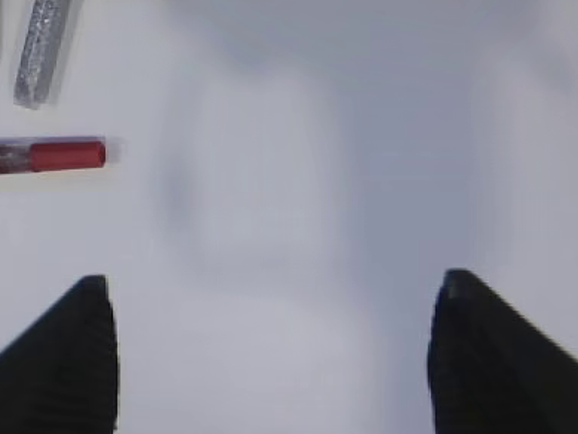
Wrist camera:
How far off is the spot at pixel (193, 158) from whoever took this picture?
About 35.0 centimeters
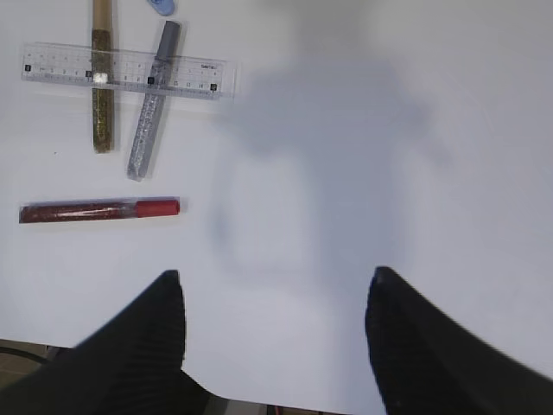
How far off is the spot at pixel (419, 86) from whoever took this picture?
About 34.6 centimeters
